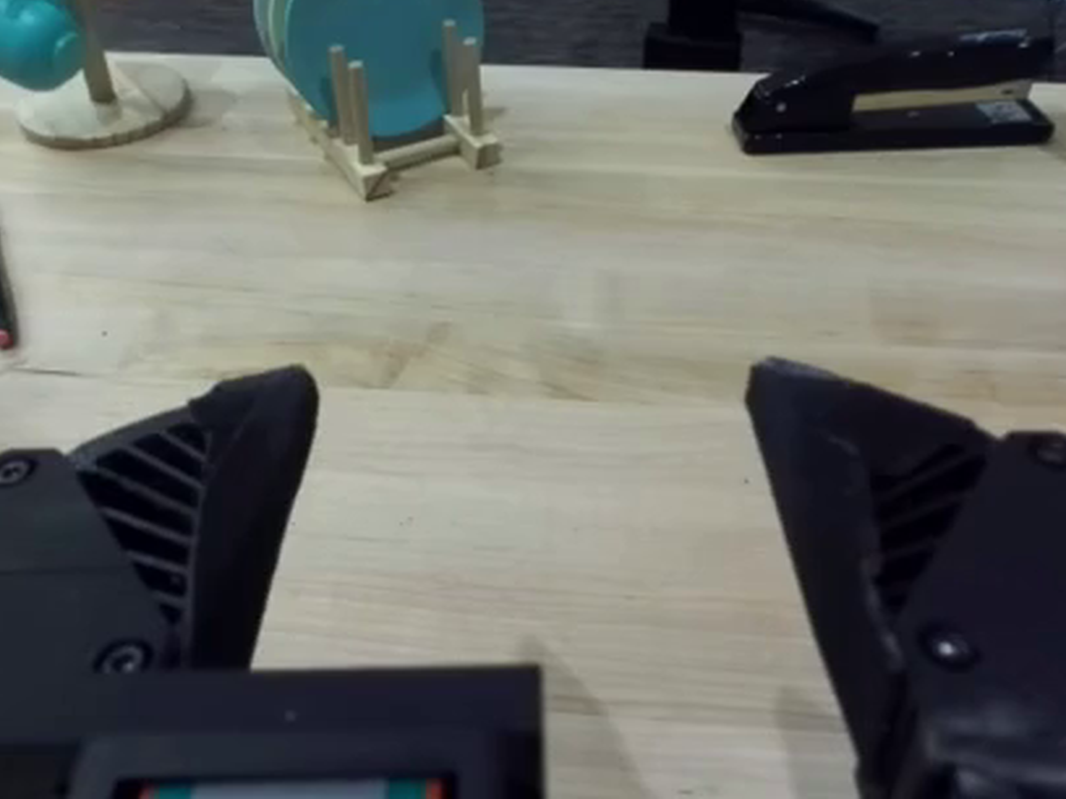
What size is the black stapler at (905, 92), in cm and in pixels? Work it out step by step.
Actual span ~ 16.1 cm
Edge pixels: (747, 99), (1029, 87)
Apparent span = sqrt((1029 - 747)**2 + (99 - 87)**2) = 282 px
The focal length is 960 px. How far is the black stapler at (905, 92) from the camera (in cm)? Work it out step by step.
Distance = focal length * actual span / apparent span = 960 * 16.1 / 282 = 54.8 cm
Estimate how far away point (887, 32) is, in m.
2.54
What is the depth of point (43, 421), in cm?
39.1
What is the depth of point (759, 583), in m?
0.33
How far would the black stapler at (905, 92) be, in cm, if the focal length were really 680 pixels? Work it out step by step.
Distance = focal length * actual span / apparent span = 680 * 16.1 / 282 = 38.8 cm
